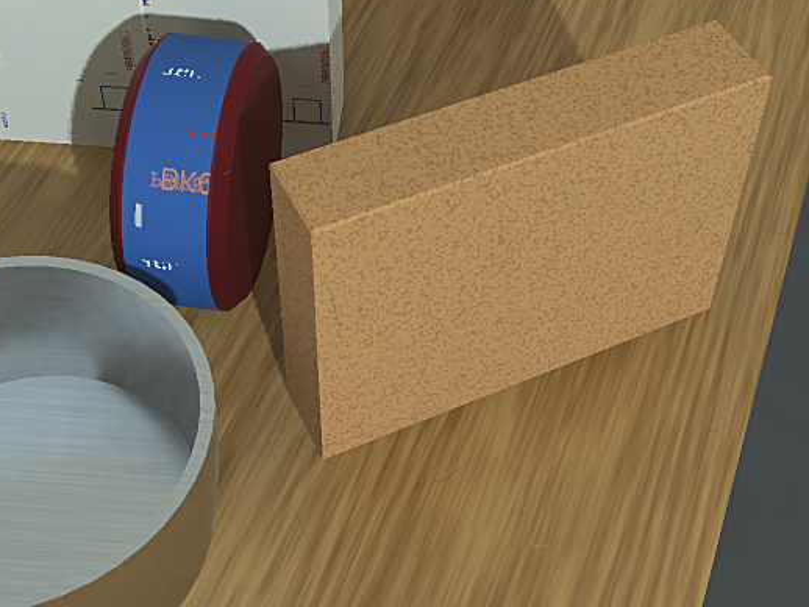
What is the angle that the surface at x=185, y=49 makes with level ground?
16 degrees
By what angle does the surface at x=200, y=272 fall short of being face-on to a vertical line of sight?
87 degrees
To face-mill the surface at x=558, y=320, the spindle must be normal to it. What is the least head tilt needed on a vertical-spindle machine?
90 degrees
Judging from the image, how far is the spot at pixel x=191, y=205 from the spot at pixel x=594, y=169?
4 inches
